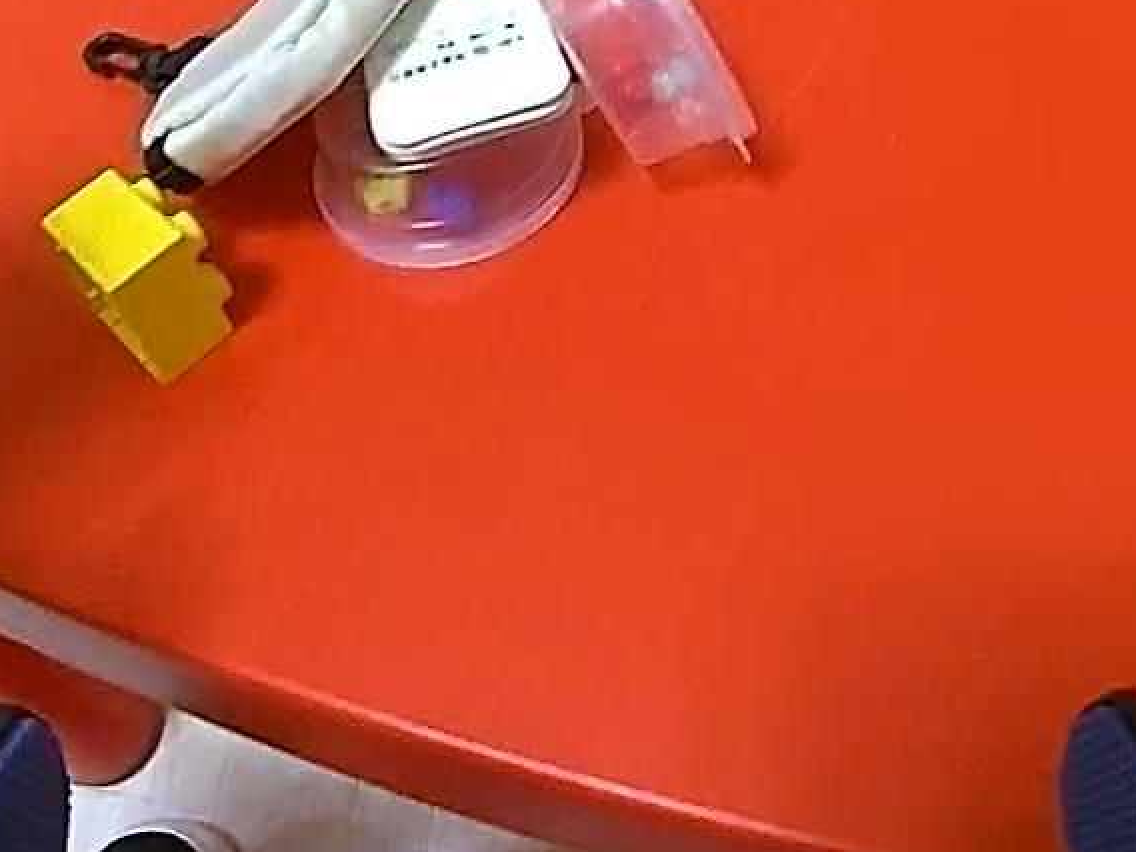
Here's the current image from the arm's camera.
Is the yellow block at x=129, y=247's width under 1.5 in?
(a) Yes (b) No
a

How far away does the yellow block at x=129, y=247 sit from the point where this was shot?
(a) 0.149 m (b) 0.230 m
b

